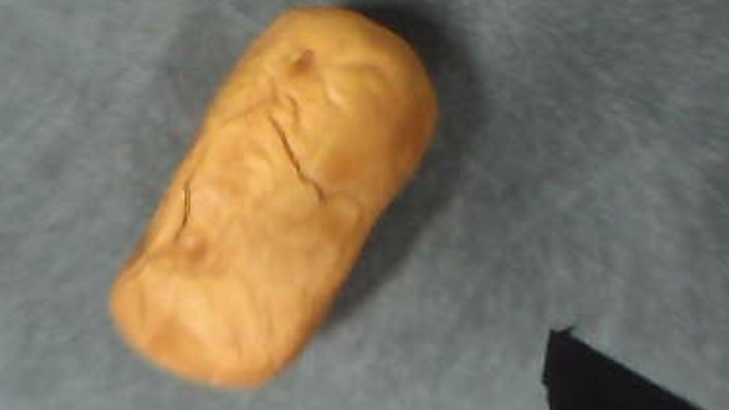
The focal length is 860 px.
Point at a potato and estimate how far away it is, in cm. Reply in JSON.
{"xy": [320, 122], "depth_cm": 18.1}
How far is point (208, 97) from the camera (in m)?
0.235
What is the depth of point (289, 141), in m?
0.181
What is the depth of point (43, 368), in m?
0.248
